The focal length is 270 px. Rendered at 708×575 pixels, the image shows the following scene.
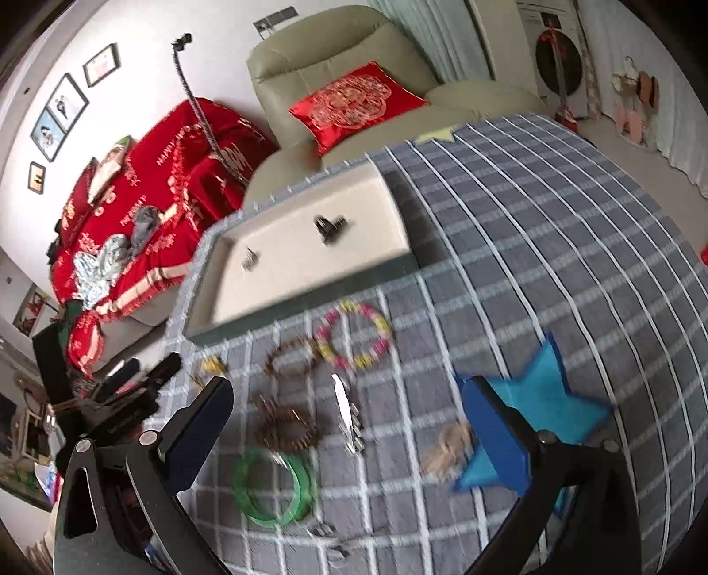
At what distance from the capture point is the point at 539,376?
0.154 metres

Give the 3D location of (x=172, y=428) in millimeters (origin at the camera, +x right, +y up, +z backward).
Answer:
(-58, -42, -69)

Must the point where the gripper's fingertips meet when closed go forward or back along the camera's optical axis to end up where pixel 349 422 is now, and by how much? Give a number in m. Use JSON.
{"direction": "forward", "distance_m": 0.066}

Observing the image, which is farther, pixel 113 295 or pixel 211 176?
pixel 113 295

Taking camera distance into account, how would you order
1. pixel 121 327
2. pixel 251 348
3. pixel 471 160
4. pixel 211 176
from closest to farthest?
1. pixel 251 348
2. pixel 471 160
3. pixel 211 176
4. pixel 121 327

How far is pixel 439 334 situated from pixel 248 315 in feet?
0.613

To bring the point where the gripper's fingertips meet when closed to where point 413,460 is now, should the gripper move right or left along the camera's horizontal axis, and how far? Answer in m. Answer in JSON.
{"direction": "right", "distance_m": 0.045}

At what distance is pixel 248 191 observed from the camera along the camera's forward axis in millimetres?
761

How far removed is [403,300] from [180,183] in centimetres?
111.0

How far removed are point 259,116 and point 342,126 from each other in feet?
3.046

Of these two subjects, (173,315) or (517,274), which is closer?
(517,274)

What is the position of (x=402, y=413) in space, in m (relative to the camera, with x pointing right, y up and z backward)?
(0.041, -0.082, -0.186)

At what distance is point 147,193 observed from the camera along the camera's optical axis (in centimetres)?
124.9

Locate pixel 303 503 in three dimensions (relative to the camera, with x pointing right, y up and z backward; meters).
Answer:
(-0.033, -0.154, -0.165)

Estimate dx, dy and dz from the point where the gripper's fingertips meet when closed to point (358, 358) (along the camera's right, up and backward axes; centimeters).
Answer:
(0.9, -1.1, -9.4)

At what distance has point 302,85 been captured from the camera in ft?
2.937

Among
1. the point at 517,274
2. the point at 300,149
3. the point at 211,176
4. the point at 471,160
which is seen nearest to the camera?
the point at 517,274

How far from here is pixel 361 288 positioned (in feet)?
0.842

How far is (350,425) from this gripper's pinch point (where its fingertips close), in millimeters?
87

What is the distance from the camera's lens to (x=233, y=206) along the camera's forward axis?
87.4cm

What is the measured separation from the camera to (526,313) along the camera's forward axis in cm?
18.3

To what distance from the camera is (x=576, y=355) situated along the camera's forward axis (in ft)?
0.479

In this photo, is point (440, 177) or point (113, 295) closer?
point (440, 177)

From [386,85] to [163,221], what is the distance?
1351 mm

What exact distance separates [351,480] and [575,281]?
0.245m

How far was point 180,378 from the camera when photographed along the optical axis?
31.7 centimetres
